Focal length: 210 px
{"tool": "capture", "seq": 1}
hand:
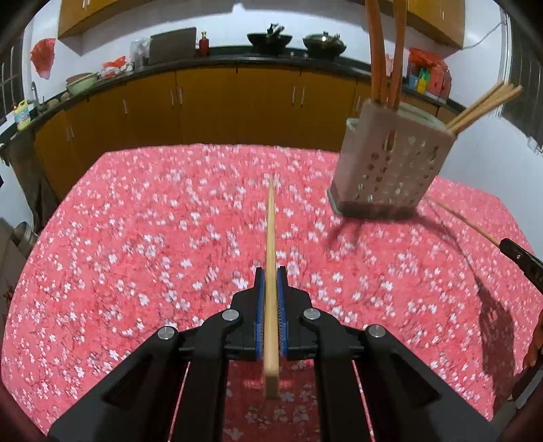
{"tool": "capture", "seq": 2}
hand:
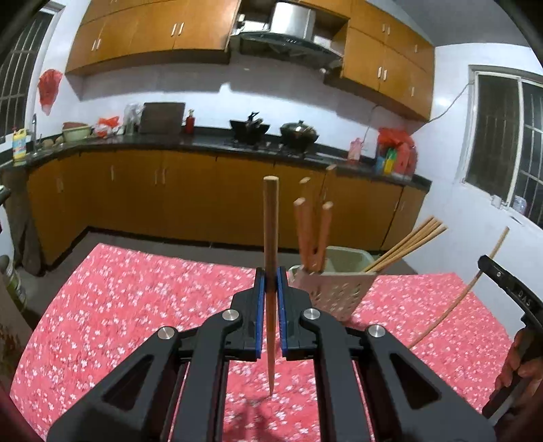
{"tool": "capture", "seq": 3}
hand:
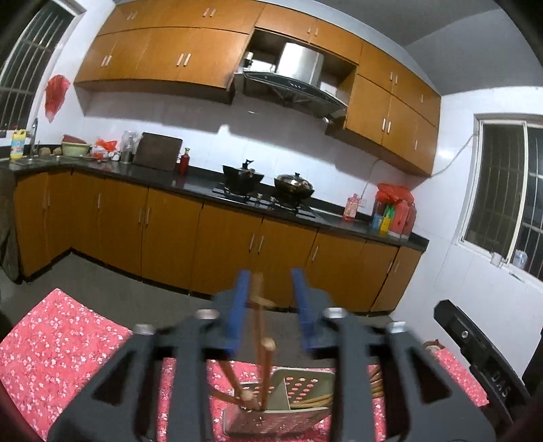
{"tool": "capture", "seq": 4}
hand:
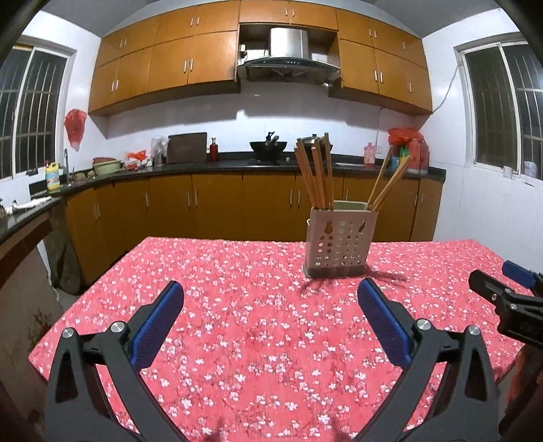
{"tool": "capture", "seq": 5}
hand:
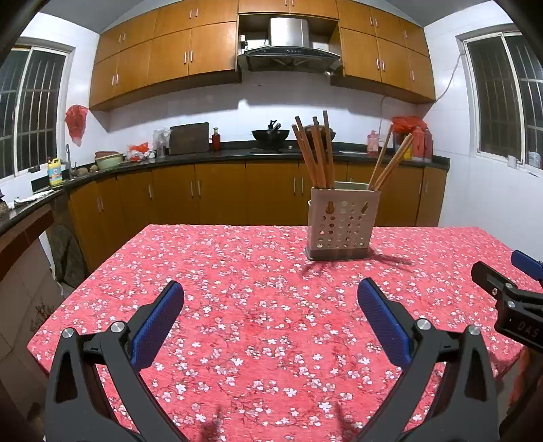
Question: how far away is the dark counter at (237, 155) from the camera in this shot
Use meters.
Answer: 1.440 meters

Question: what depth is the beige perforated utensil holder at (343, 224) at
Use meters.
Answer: 0.375 meters

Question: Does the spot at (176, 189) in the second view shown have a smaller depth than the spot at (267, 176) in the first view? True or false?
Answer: false

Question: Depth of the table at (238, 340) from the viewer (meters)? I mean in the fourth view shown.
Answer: 0.253 meters

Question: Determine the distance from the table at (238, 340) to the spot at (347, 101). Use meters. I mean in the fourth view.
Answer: 2.285 meters

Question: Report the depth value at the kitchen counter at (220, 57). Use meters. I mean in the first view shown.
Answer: 0.976 meters

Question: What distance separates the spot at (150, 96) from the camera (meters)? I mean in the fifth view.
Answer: 1.645 meters

